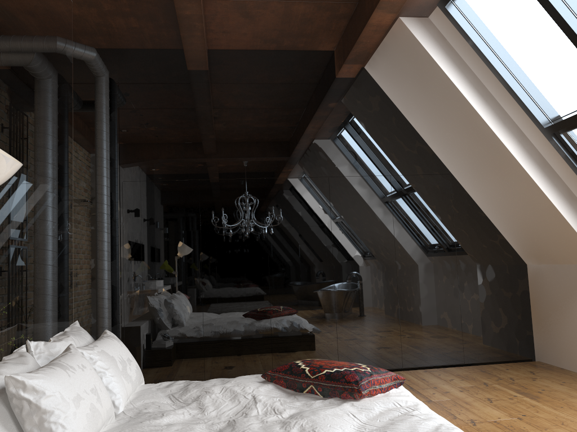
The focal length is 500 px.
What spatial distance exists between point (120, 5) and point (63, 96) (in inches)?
39.8

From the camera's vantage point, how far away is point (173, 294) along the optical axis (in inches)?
192

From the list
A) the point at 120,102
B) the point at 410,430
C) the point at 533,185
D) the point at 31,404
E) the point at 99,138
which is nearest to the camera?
the point at 31,404

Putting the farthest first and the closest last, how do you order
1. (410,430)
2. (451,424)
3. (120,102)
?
(120,102) → (451,424) → (410,430)

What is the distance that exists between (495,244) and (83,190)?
4.25m

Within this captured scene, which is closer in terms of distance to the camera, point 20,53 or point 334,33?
point 20,53

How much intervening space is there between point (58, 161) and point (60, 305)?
105 centimetres

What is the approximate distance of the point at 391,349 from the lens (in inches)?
200

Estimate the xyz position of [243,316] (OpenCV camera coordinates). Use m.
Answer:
(-0.45, 0.99, 4.93)

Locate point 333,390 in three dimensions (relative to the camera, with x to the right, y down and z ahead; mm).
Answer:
(242, 941, 2697)

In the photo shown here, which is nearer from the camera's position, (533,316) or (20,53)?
(20,53)

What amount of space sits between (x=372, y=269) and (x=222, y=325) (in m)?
1.62

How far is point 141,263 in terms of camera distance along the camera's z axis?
4860 mm

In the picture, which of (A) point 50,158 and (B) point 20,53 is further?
(A) point 50,158

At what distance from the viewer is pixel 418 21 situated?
4.28 metres

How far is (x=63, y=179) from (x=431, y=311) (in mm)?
3686

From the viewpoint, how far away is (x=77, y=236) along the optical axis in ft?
15.8

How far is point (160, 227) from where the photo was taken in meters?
4.92

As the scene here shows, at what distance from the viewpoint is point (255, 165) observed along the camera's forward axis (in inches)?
201

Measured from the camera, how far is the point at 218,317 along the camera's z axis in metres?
4.90

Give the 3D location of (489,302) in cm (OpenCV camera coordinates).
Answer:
(212, 91, 525)

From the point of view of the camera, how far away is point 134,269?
191 inches

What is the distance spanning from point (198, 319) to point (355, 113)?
2656mm
